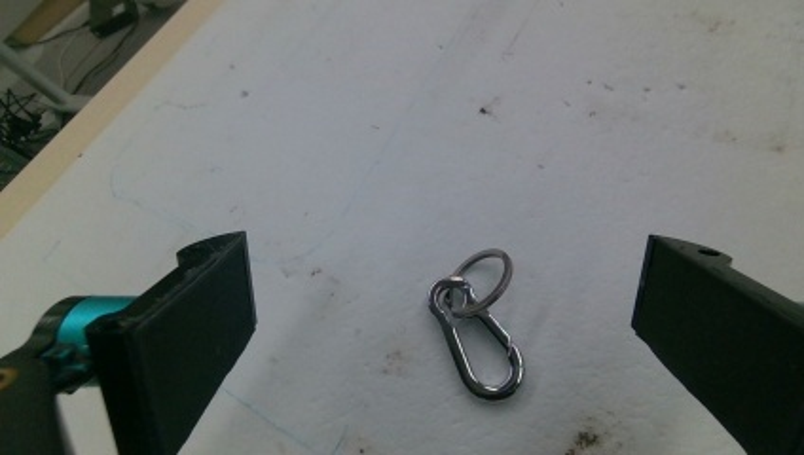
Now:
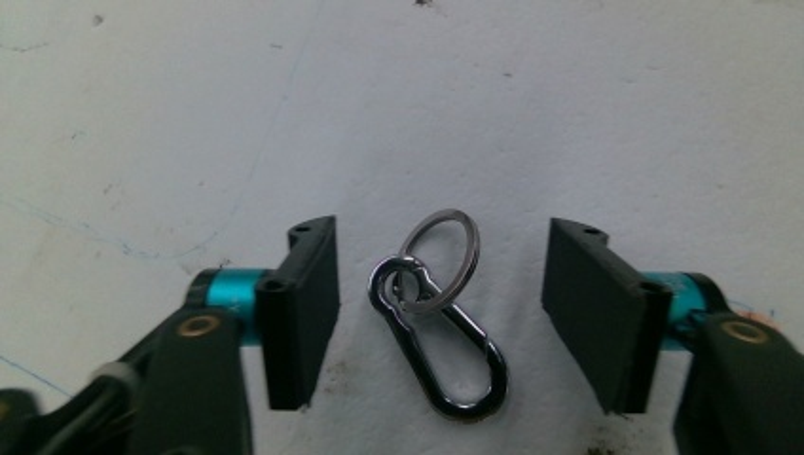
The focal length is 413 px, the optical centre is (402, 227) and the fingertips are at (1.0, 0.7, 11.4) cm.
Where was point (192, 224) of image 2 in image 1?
[295, 241]
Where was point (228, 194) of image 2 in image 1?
[326, 224]
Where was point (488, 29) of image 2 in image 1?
[529, 135]
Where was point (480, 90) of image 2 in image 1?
[520, 174]
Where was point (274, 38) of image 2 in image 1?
[374, 122]
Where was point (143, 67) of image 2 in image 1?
[273, 129]
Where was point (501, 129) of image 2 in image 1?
[533, 202]
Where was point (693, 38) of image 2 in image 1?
[671, 159]
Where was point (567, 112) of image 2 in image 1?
[580, 196]
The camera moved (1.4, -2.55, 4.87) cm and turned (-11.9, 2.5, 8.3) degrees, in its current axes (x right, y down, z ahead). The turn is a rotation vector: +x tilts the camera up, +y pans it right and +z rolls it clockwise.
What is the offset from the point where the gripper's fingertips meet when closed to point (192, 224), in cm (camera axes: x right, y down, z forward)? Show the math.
Same point in image 1: (295, 241)
Lens distortion: small
With the camera's turn undone = (295, 241) rotated by (11.9, -2.5, -8.3) degrees = (271, 172)
Shift in x = 271 - 192 = 79 px
Pixels from centre = 271 - 402 = -131 px
Depth = (focal length * move right - pixels from centre * move ahead) / shift = (413 * 1.4 - (-131) * 4.87) / 79 = (578.2 - (-637.97)) / 79 = 1216.17 / 79 = 15.4 cm
Right of the camera = (x - centre x) * depth / focal length = (192 - 402) * 15.4 / 413 = -7.8 cm
Down from the camera = (y - centre y) * depth / focal length = (224 - 227) * 15.4 / 413 = -0.1 cm
Offset = (right, down, depth) - fingertips = (-7.8, -0.1, 15.4) - (1.0, 0.7, 11.4) = (-8.8, -0.8, 4.0) cm
Would closing now pinch that exact spot? no
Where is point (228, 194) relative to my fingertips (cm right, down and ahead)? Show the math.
Same point in image 1: (326, 224)
Lens distortion: small
With the camera's turn undone = (326, 224) rotated by (11.9, -2.5, -8.3) degrees = (299, 150)
Shift in x = 299 - 228 = 71 px
Pixels from centre = 299 - 402 = -103 px
Depth = (focal length * move right - pixels from centre * move ahead) / shift = (413 * 1.4 - (-103) * 4.87) / 71 = (578.2 - (-501.61)) / 71 = 1079.81 / 71 = 15.2 cm
Right of the camera = (x - centre x) * depth / focal length = (228 - 402) * 15.2 / 413 = -6.4 cm
Down from the camera = (y - centre y) * depth / focal length = (194 - 227) * 15.2 / 413 = -1.2 cm
Offset = (right, down, depth) - fingertips = (-6.4, -1.2, 15.2) - (1.0, 0.7, 11.4) = (-7.4, -1.9, 3.8) cm
Would closing now pinch that exact spot? no
